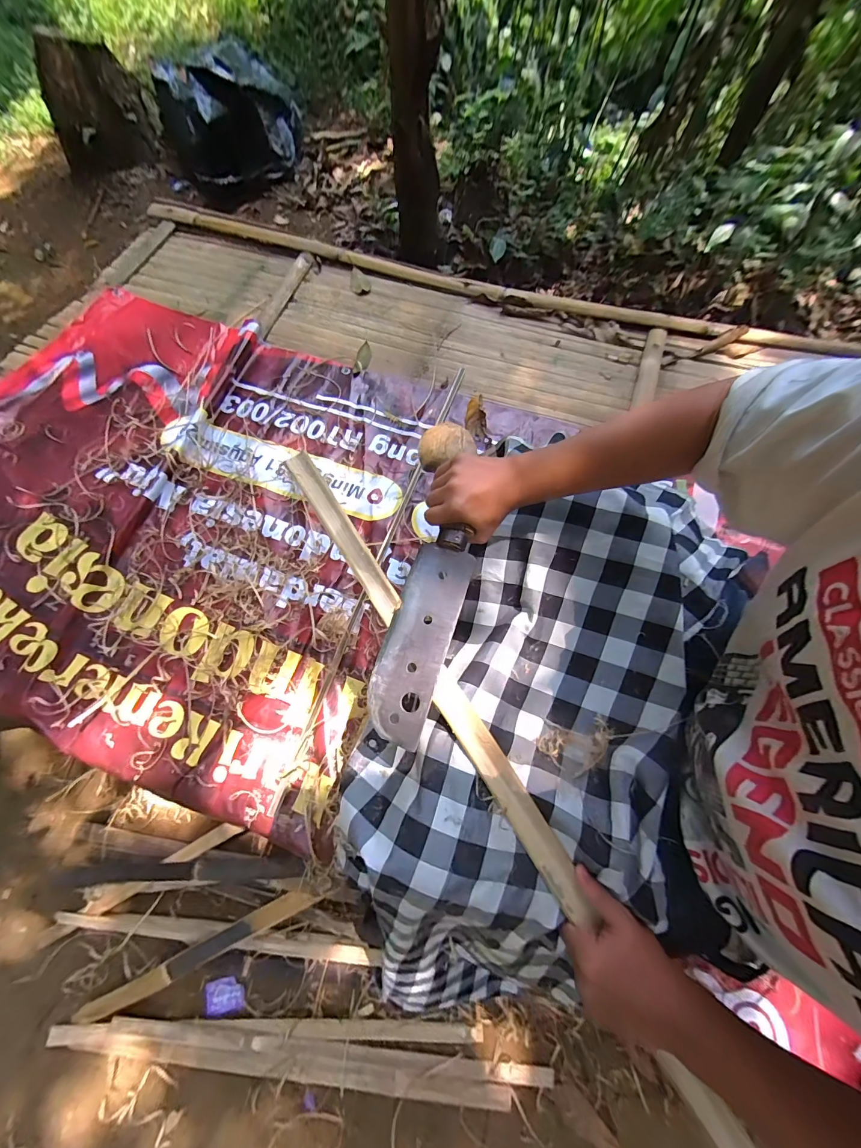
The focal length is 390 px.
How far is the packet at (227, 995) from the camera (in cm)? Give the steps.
Edge pixels: (204, 996), (246, 996)
Physical size ≈ 9.0 cm
Size in pixels = 246 − 204 = 42 px
Distance = focal length × physical size ÷ size in pixels = 390 × 9.0 ÷ 42 = 83.6 cm
